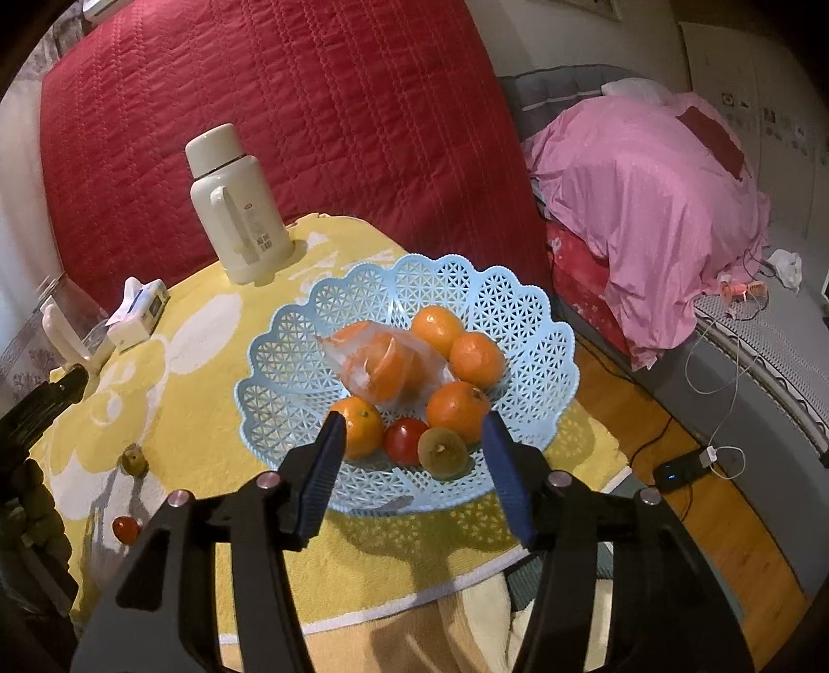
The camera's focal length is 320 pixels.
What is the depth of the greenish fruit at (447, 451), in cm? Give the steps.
Actual size ≈ 2.5 cm
Opposite edges: (420, 464), (465, 444)
Size in pixels = √((465 - 420)² + (464 - 444)²) = 49 px
Depth = focal length × actual size / size in pixels = 320 × 2.5 / 49 = 16.3 cm
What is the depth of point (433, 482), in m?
0.159
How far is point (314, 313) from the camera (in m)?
0.255
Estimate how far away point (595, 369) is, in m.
1.032
